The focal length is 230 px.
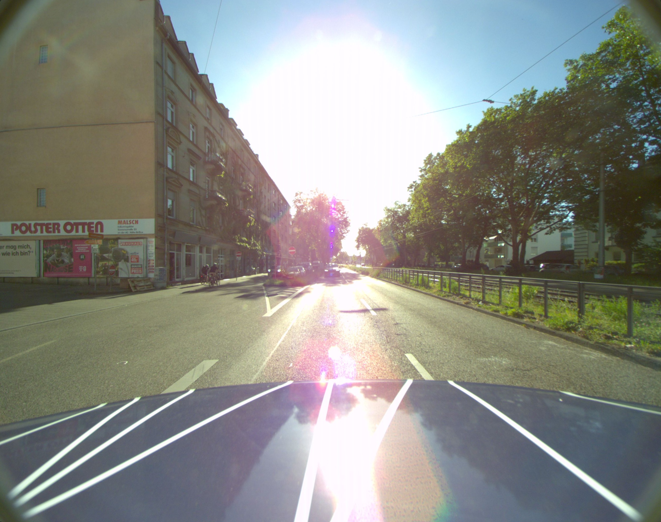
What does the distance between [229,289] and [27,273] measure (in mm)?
13947

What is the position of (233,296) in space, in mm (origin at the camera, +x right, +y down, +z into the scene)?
(-5475, 1806, 12878)

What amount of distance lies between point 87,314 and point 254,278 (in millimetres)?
19237

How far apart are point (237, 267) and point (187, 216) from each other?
10970mm

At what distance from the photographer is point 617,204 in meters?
20.4

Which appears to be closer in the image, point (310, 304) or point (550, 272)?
point (310, 304)

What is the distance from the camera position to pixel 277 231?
49.7 meters

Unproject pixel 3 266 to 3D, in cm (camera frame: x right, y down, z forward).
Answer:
(-2301, 23, 1628)

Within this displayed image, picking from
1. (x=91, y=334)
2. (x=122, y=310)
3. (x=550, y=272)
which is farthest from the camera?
(x=550, y=272)

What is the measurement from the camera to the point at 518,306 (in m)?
7.12

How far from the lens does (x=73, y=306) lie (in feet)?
32.3

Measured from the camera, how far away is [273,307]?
30.5 ft

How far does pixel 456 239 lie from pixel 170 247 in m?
42.3

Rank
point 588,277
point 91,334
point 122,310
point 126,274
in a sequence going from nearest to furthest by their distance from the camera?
point 91,334 < point 122,310 < point 126,274 < point 588,277

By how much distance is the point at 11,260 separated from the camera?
16.2m

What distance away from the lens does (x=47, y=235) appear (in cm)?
1605

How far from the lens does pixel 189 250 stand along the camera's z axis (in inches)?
794

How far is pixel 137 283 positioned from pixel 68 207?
8286mm

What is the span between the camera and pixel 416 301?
383 inches

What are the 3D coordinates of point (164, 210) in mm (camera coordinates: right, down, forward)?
(-11516, -3671, 15938)

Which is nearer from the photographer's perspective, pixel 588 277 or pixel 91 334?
pixel 91 334

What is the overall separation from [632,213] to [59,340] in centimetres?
3672

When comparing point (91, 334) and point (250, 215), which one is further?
point (250, 215)
